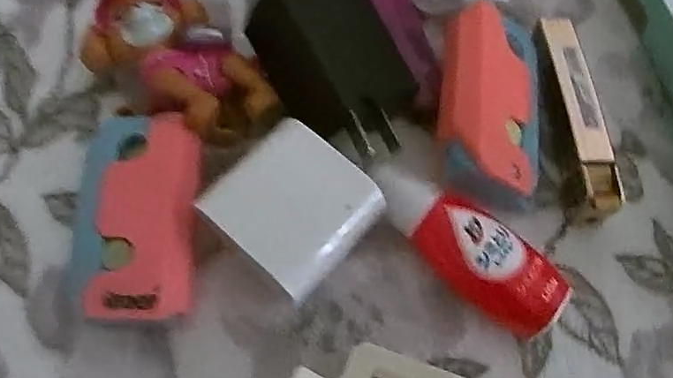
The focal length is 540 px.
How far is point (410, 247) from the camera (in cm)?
17.9
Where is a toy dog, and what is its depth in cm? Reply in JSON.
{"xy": [146, 26], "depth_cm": 17.9}
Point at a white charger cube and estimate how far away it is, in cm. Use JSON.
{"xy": [293, 201], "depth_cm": 15.9}
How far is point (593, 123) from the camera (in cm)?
16.7
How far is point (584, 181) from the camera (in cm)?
16.2
